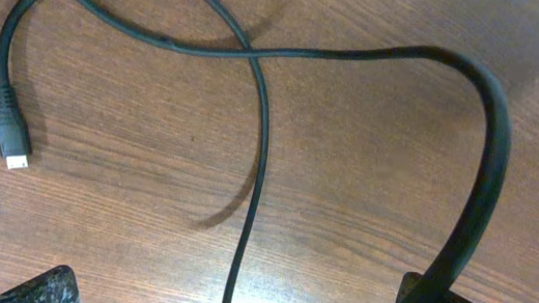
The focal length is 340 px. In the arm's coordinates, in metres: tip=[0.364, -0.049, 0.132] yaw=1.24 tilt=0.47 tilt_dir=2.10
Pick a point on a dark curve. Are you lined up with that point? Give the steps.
Dark curve: pixel (433, 286)
Going straight down, the gripper lands at: (176, 195)
Gap right in the picture ≈ 0.038 m
Gap up in the picture ≈ 0.008 m (measured parallel to the ground, though from here the point appears below the landing spot)
Picture right, in the arm's axes = (cos(yaw), sin(yaw)) = (cos(1.24), sin(1.24)) = (0.325, 0.946)
Picture up, in the arm's axes = (-sin(yaw), cos(yaw)) = (-0.946, 0.325)
Move = gap right × picture right + gap up × picture up = 0.038 × (0.325, 0.946) + 0.008 × (-0.946, 0.325) = (0.005, 0.039) m
Target = tip + move = (0.364, -0.049) + (0.005, 0.039) = (0.369, -0.010) m
Length of the move = √(0.005² + 0.039²) = 0.039 m
Lined up (within 0.02 m)? 0.039 ≥ 0.02, so no
